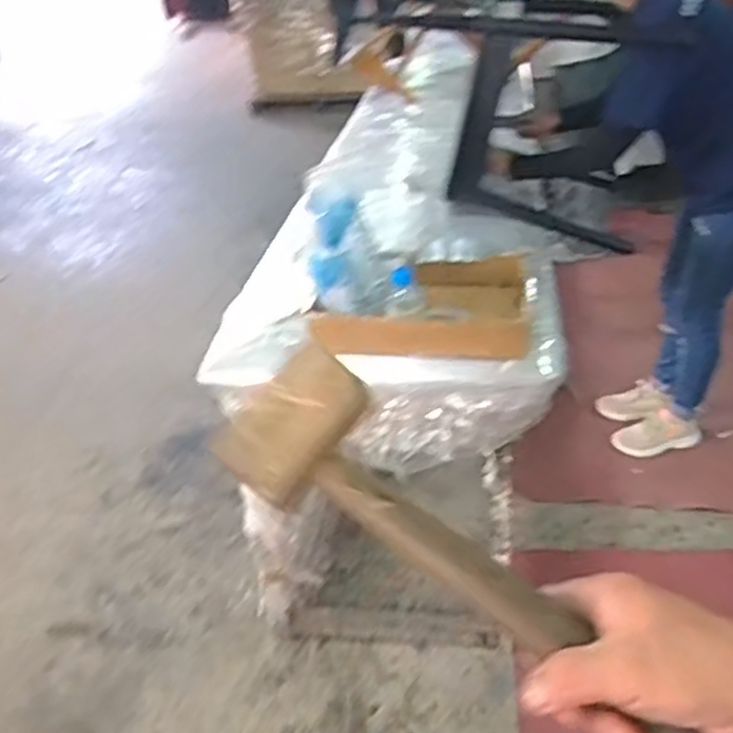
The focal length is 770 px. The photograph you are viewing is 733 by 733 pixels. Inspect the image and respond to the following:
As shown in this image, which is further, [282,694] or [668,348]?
[668,348]

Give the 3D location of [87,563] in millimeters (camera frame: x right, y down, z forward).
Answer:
(-708, 498, 2065)

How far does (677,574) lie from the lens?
5.887 ft

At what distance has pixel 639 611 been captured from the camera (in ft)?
1.294

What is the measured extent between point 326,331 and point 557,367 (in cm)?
37.9

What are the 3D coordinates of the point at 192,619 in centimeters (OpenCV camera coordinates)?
(-38.5, 56.3, 180.1)

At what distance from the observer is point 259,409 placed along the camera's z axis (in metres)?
0.450

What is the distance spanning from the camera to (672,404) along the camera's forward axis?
6.730ft

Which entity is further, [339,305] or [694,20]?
[694,20]

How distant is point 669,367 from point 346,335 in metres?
1.161

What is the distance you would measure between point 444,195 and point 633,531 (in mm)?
951

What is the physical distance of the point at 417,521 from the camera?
17.19 inches

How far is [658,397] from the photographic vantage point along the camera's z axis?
211.5cm

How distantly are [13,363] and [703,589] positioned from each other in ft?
7.204

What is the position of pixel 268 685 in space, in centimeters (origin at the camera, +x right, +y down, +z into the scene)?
(-19.7, 65.0, 164.5)

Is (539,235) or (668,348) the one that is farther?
(668,348)

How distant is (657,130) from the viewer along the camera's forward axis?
1.746m

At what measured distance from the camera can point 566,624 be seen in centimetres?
40.8

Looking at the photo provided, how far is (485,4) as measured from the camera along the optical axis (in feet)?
5.879

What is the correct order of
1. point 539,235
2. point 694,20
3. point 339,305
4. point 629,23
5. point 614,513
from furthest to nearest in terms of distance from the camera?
point 614,513 > point 539,235 > point 629,23 > point 694,20 > point 339,305

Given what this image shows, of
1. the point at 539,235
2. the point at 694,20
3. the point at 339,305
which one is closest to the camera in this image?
the point at 339,305

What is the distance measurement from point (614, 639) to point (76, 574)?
6.256 feet

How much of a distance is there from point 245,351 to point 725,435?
4.586 ft
